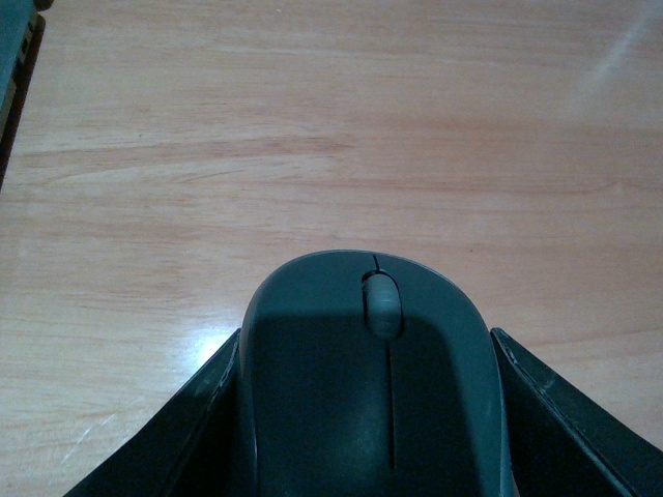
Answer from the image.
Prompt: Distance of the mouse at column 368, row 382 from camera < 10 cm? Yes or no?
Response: yes

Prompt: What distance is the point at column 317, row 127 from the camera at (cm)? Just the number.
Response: 16.6

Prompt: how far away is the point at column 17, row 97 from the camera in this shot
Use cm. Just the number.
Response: 15.1

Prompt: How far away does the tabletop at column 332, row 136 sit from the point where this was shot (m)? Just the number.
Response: 0.164

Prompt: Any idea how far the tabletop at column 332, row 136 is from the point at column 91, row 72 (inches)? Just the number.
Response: 3.9

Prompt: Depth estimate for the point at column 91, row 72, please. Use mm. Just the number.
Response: 163

